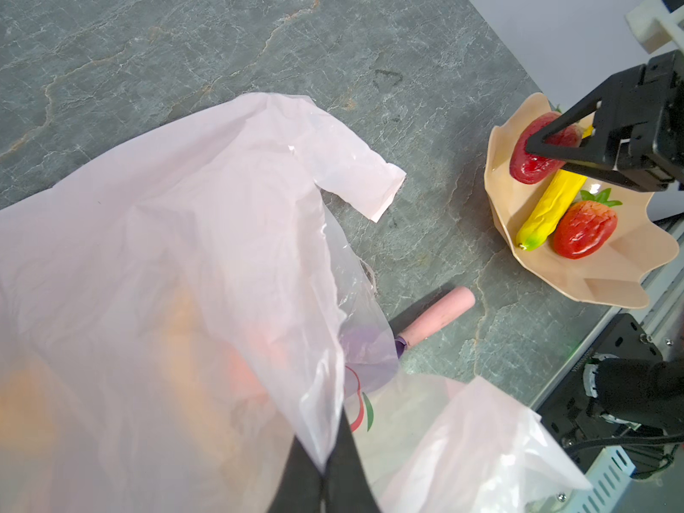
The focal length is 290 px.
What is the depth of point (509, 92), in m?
0.447
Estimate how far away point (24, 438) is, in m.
0.238
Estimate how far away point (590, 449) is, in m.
0.321
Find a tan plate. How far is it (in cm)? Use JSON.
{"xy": [600, 278], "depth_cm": 34.6}
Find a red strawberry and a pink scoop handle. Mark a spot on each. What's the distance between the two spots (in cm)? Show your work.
Red strawberry: at (586, 227), depth ~ 35.5 cm
Pink scoop handle: at (455, 303), depth ~ 31.5 cm
Offset across the image ~ 20.0 cm
Depth offset = 35.5 - 31.5 = 4.0 cm
Distance = sqrt(offset across the image**2 + depth offset**2) = sqrt(20.0**2 + 4.0**2) = 20.4 cm
